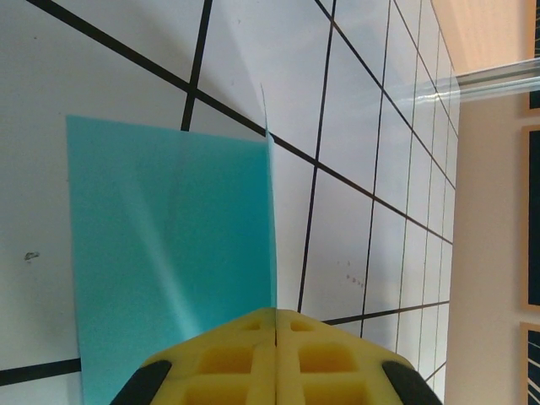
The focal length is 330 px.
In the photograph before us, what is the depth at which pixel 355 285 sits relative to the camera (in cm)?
26.0

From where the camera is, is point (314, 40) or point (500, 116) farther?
point (500, 116)

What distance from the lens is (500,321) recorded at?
57.4 cm

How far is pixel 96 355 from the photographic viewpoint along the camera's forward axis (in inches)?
4.08

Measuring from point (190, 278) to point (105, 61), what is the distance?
8.2 cm

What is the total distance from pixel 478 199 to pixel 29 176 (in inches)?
27.96

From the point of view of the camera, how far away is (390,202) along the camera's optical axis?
12.63 inches

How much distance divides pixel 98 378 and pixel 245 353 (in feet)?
0.207

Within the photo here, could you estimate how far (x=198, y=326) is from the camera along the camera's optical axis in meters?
0.136

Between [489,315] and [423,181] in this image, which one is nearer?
[423,181]

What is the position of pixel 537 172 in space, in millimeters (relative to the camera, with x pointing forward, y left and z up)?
(587, -478, 57)

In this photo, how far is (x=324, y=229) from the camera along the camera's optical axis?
219 millimetres

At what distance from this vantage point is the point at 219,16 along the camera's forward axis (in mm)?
143

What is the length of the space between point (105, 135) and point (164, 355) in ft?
0.235

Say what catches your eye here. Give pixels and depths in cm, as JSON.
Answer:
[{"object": "sheet", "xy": [170, 254], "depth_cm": 12.5}]

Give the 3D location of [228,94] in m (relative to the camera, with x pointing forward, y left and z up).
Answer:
(0.148, 0.018, 0.049)

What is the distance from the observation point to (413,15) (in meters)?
0.380

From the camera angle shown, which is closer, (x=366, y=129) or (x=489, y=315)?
(x=366, y=129)
